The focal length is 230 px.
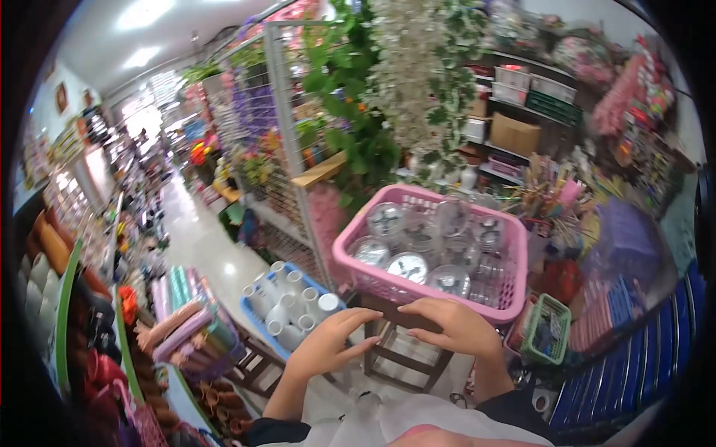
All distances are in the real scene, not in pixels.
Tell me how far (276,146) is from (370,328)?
830 millimetres

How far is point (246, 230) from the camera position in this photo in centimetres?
154.6

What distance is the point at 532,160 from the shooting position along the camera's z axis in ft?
3.890

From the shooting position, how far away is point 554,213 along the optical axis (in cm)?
97.2

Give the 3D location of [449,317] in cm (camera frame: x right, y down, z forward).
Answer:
(11.8, 13.1, 27.7)

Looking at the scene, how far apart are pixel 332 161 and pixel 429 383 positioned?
109.7 cm

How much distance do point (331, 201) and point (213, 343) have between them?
73.2cm

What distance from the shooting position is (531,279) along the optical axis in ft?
4.565

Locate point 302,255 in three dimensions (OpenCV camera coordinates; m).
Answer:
(-0.401, 0.226, 1.461)

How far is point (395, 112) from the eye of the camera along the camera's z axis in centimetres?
71.6

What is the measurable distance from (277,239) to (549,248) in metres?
2.178

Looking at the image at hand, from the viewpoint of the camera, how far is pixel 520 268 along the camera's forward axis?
0.393 m

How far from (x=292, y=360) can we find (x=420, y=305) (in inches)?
8.27

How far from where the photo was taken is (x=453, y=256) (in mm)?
505

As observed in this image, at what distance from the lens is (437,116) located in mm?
679

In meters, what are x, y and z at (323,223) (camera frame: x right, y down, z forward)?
(-0.177, 0.007, 1.002)

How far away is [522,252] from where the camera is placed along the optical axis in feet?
1.368
